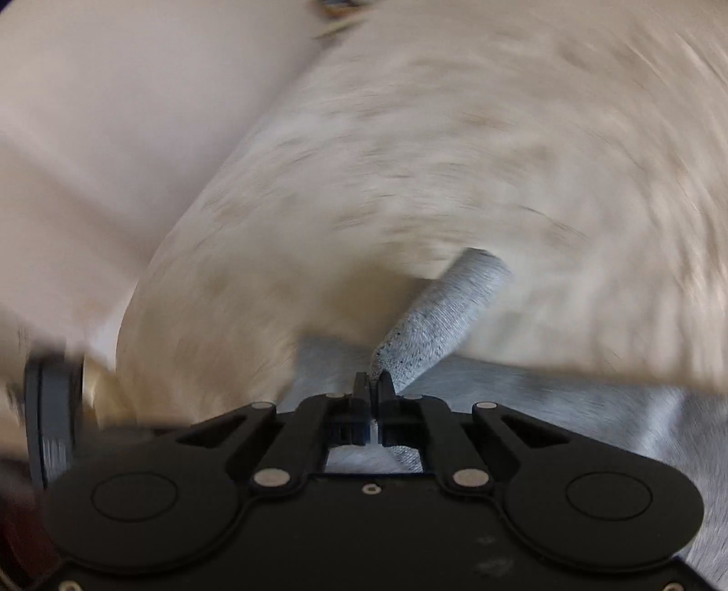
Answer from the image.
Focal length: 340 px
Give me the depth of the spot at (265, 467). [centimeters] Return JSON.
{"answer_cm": 6.0}
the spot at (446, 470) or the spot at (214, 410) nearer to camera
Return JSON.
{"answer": "spot at (446, 470)"}
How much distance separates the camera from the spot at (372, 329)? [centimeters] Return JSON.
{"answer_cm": 26.9}
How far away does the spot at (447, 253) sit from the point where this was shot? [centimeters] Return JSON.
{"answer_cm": 27.0}
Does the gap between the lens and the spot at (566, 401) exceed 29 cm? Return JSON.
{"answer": false}
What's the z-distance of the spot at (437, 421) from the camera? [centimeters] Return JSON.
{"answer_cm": 8.1}
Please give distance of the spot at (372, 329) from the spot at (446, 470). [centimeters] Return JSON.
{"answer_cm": 21.0}
